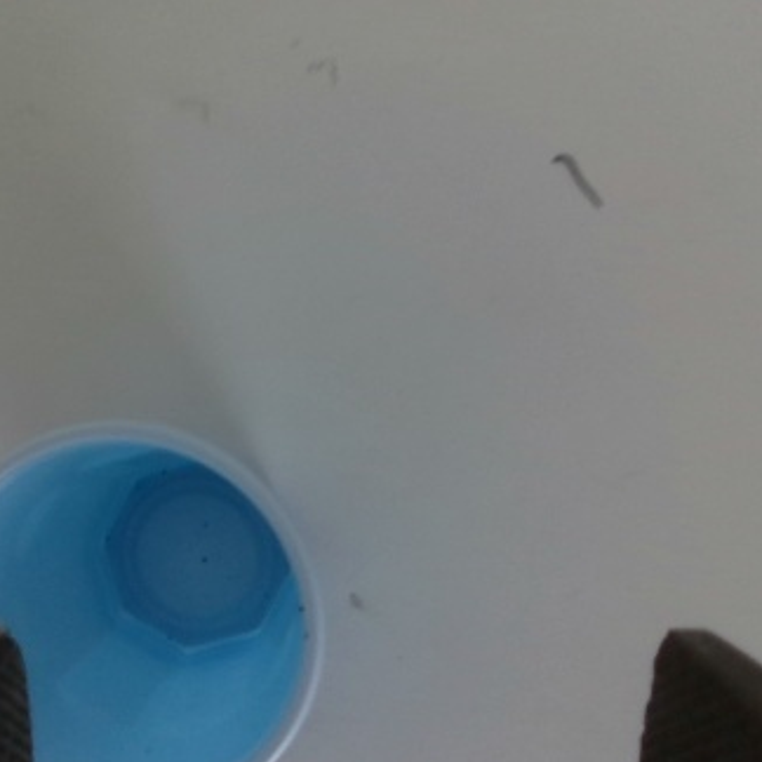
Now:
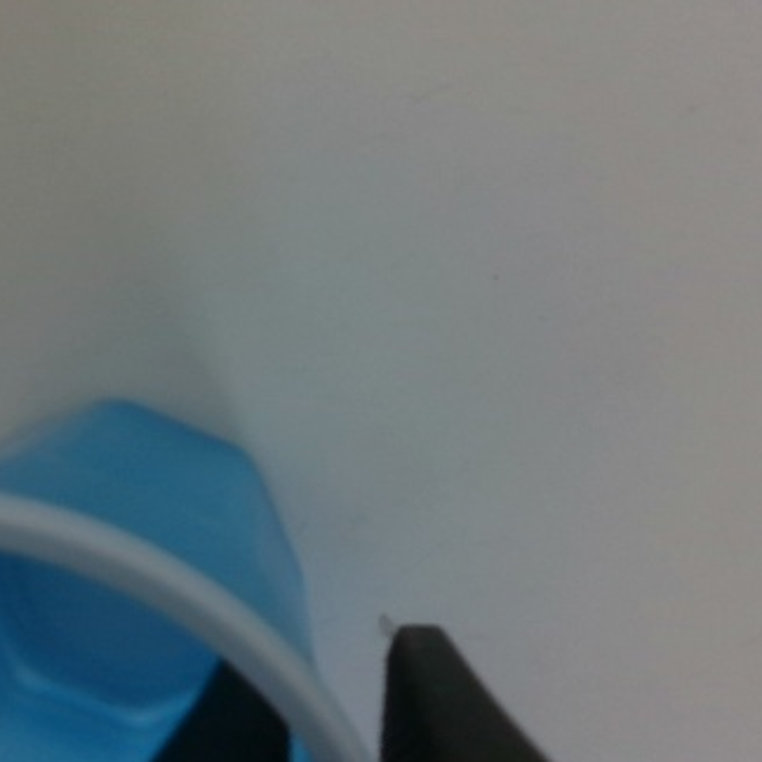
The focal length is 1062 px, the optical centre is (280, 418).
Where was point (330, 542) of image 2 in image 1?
[339, 552]
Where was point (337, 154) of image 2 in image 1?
[332, 322]
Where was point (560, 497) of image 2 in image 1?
[476, 517]
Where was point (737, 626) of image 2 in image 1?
[591, 594]
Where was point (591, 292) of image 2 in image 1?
[482, 394]
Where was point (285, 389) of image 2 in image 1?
[308, 458]
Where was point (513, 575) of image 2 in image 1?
[452, 568]
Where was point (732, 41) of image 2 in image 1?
[545, 254]
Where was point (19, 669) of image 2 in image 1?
[152, 634]
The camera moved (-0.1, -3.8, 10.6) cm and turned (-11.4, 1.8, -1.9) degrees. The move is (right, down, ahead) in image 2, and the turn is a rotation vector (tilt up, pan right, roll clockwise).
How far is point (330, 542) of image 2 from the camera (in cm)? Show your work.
In image 1: (339, 552)
Lens distortion: small
Without the rotation = (339, 552) rotated by (11.4, -1.8, 1.9) degrees = (304, 341)
Parallax in y = 341 − 542 = -201 px
Pixels from centre = 341 − 418 = -77 px
Depth = (focal length × move down − pixels from centre × move ahead) / parallax = (1062 × (-3.8) − (-77) × 10.6) / (-201) = (-4035.6 − (-816.2)) / (-201) = -3219.4 / (-201) = 16.0 cm
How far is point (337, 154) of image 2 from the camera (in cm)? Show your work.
In image 1: (332, 322)
Lens distortion: small
Without the rotation = (332, 322) rotated by (11.4, -1.8, 1.9) degrees = (307, 104)
Parallax in y = 104 − 154 = -50 px
Pixels from centre = 104 − 418 = -314 px
Depth = (focal length × move down − pixels from centre × move ahead) / parallax = (1062 × (-3.8) − (-314) × 10.6) / (-50) = (-4035.6 − (-3328.4)) / (-50) = -707.2 / (-50) = 14.1 cm
